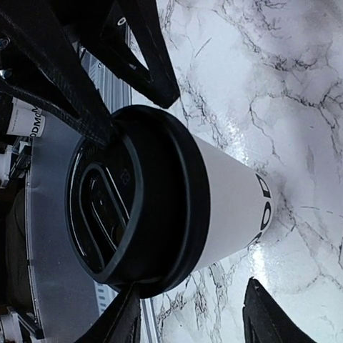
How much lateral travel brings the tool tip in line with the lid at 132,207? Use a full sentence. Relative to the jaws, the side-to-side position of the lid at 132,207 is 2 centimeters to the left.
